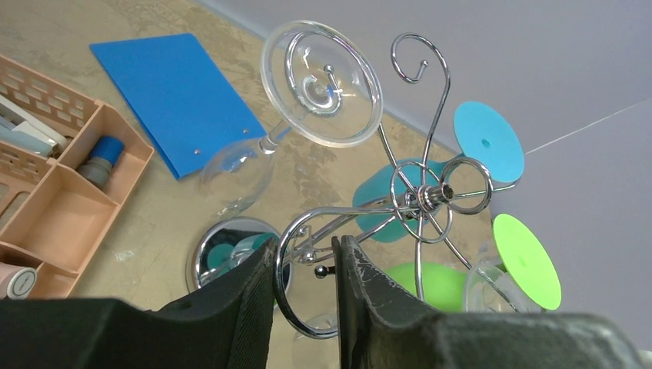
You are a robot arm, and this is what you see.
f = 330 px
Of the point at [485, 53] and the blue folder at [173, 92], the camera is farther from the point at [485, 53].
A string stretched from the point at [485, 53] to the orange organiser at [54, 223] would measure 29.5 inches.
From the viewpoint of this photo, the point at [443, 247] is 28.5 inches away.
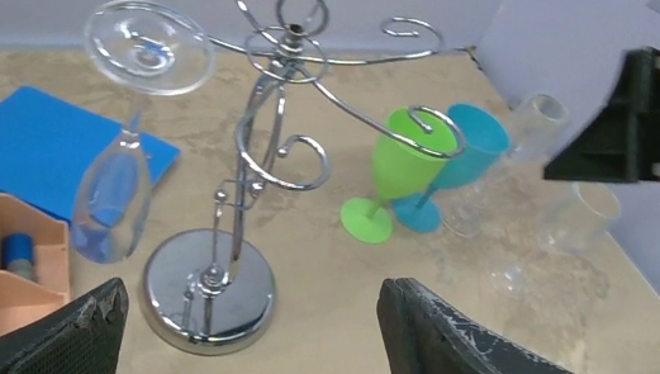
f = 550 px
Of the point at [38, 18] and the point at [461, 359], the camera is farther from the point at [38, 18].
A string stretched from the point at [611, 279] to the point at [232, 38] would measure 27.3 inches.
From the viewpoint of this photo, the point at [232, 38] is 35.2 inches away.
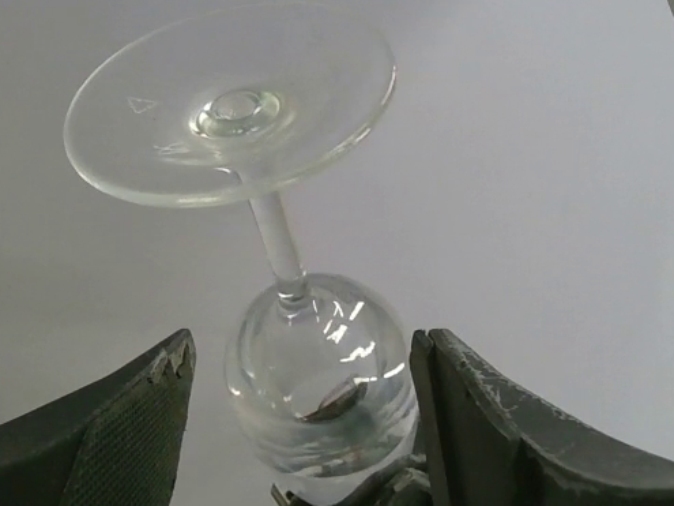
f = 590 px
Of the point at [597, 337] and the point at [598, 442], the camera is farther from the point at [597, 337].
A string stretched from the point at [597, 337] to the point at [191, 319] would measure 17.8 inches.
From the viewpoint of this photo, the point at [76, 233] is 26.3 inches away.
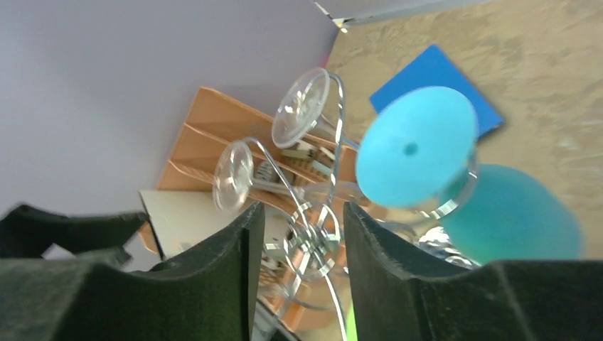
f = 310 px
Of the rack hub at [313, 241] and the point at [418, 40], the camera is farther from the point at [418, 40].
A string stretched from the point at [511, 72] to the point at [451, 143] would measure 16.8 inches.
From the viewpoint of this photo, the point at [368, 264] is 3.6 inches away.
